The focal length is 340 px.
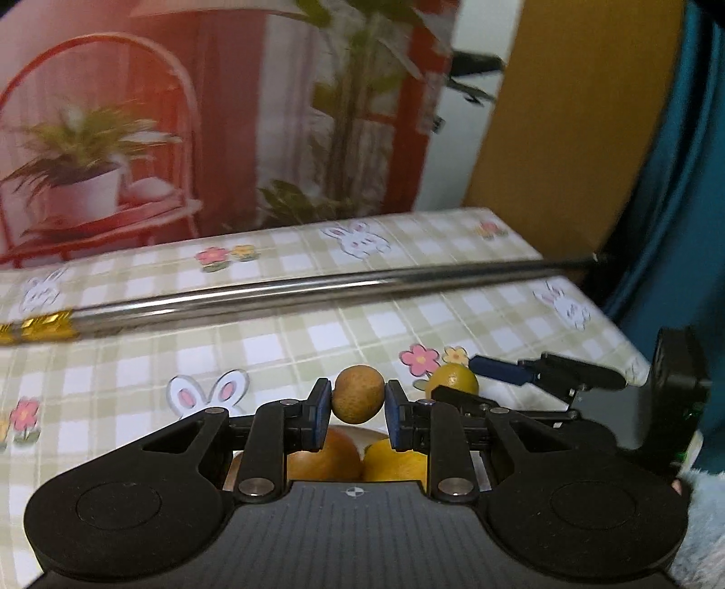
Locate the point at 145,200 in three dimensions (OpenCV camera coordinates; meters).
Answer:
(-0.360, -0.175, 0.472)

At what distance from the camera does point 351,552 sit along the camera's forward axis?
1.66 inches

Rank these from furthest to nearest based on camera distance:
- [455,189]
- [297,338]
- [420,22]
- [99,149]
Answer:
[455,189] > [420,22] > [99,149] > [297,338]

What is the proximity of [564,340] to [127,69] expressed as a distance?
2.292ft

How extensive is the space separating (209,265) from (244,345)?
0.433 feet

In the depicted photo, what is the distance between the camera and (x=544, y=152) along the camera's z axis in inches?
19.13

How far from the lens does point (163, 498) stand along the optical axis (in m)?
0.05

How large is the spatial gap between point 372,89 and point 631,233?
562 millimetres

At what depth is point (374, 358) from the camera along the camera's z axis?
29.4 centimetres

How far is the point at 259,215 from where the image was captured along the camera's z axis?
1.996ft

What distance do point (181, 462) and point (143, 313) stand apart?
0.26 meters

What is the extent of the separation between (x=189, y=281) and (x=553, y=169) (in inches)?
23.42

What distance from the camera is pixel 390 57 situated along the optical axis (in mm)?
495

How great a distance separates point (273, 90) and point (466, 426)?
55.8 cm

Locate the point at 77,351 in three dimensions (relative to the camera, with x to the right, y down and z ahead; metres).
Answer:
(-0.266, 0.046, 0.235)

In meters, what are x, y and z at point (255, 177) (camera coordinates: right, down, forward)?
(-0.181, -0.224, 0.555)

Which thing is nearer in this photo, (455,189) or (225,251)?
(225,251)

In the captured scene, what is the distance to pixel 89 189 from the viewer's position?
0.40 meters

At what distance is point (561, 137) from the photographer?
455mm

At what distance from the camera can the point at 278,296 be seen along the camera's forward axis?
310mm

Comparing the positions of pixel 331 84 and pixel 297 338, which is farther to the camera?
pixel 331 84

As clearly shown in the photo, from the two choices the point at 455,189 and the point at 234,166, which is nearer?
the point at 234,166

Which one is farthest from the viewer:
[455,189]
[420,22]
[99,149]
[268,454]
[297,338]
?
[455,189]
